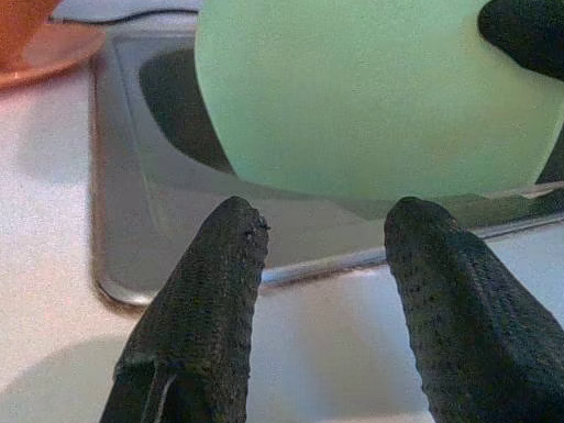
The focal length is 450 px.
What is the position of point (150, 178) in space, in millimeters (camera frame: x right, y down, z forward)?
(-56, -14, 187)

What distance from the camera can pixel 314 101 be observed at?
246 mm

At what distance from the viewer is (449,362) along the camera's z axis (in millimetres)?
68

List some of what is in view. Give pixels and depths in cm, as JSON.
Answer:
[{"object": "green plate", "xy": [371, 60], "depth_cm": 21.7}]

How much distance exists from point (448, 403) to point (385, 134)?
0.577ft

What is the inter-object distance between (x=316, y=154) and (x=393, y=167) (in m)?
0.048

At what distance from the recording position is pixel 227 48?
0.277 m

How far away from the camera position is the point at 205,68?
0.965 ft

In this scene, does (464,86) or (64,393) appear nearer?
(64,393)

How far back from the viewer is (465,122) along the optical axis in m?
0.206

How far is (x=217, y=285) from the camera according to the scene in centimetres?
7.0

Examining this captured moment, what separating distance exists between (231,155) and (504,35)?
0.600 feet

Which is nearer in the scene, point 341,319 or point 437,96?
point 341,319

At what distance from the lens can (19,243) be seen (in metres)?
0.147

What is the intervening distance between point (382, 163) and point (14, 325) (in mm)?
179

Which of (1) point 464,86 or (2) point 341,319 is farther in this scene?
(1) point 464,86

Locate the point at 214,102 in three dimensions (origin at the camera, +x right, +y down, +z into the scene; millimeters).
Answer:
(-45, -74, 298)

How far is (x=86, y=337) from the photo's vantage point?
11.8cm
